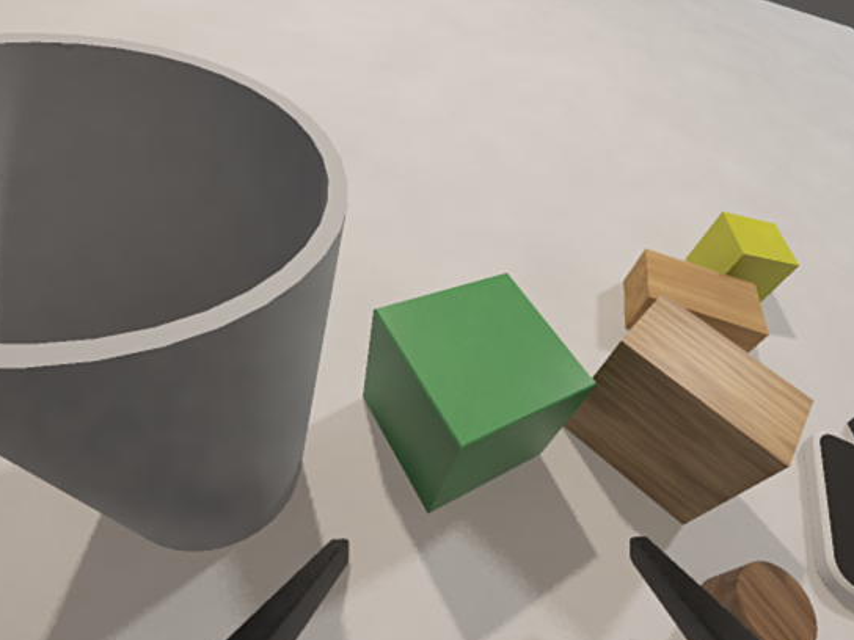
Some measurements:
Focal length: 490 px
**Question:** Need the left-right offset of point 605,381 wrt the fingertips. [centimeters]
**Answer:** right by 4.0 cm

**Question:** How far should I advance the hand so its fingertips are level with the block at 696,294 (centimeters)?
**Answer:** roughly 9.1 cm

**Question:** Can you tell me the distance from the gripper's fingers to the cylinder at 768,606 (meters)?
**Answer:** roughly 0.088 m

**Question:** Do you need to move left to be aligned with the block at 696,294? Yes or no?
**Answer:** no

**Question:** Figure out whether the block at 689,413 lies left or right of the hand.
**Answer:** right

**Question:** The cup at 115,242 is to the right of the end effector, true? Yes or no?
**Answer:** no

